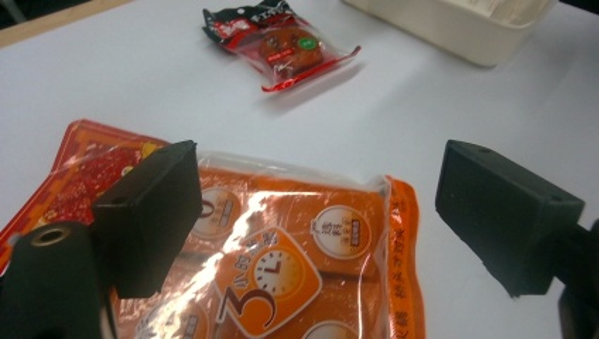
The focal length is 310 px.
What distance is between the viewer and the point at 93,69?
29.3 cm

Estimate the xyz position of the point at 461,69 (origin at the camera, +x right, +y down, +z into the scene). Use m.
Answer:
(0.172, -0.107, 0.325)

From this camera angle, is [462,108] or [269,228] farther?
[462,108]

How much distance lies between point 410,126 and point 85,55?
0.324m

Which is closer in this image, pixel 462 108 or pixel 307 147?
pixel 307 147

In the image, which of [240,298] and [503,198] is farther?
[240,298]

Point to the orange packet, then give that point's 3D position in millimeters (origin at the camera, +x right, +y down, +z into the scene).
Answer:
[283, 260], at (-9, 51, 172)

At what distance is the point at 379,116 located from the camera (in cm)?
27.7

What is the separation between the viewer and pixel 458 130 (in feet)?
0.894

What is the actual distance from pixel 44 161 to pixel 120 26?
7.37 inches

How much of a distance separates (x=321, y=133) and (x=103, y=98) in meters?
0.196

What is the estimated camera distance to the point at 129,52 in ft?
1.019

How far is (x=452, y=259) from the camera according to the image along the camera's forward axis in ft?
0.668

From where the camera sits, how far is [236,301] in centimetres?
15.9

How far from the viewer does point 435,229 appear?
0.707 ft

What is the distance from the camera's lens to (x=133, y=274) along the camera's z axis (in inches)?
2.76

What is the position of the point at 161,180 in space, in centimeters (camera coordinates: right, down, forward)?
(-3.5, 0.3, 7.7)

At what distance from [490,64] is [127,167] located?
1.164 ft
